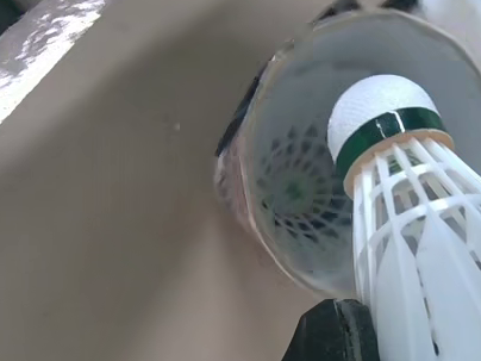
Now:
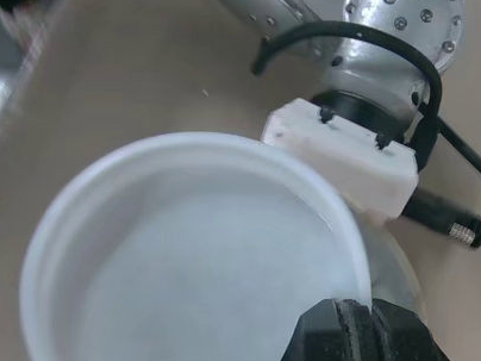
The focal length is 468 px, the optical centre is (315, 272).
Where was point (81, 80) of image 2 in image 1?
[33, 130]
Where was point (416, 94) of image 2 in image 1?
moved
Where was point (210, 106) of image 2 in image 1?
[175, 183]
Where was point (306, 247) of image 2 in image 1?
out of view
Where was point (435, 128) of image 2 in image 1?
moved
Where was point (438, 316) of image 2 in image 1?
out of view
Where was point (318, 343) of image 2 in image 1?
on the gripper
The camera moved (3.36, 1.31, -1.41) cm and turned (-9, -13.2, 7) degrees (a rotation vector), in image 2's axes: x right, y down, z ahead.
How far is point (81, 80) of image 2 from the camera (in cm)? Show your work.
In image 1: (33, 130)
Lens distortion: small
Without the rotation = (33, 130) rotated by (9, 13.2, -7) degrees = (136, 94)
Shift in x = 136 - 81 = 55 px
Pixels from centre = 136 - 315 = -179 px
Depth = (focal length × move right - pixels from centre × move ahead) / shift = (468 × 3.36 - (-179) × (-1.41)) / 55 = (1572.48 - 252.39) / 55 = 1320.09 / 55 = 24.0 cm
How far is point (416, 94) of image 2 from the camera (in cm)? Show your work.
In image 1: it moved, so can't triangulate
Depth by eye ≈ 20.4 cm
